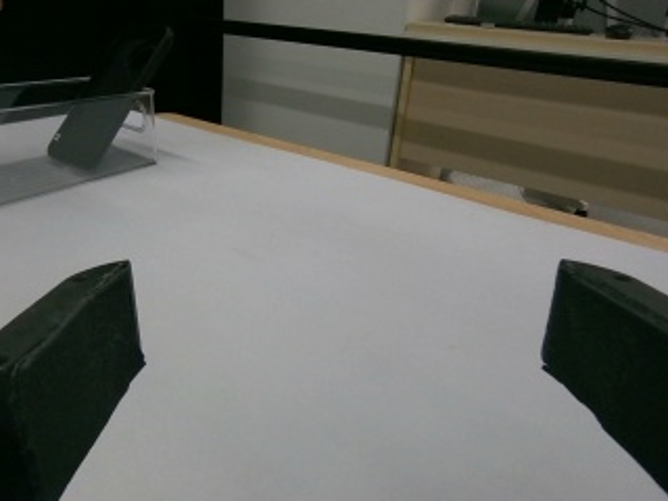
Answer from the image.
Which object lies further away from the lens, the point at (x=234, y=216) or the point at (x=226, y=170)?
=> point at (x=226, y=170)
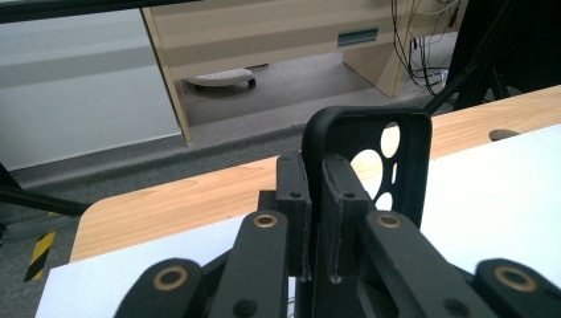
Which object lies further away from the lens, the point at (x=492, y=182) or the point at (x=78, y=19)?
=> point at (x=78, y=19)
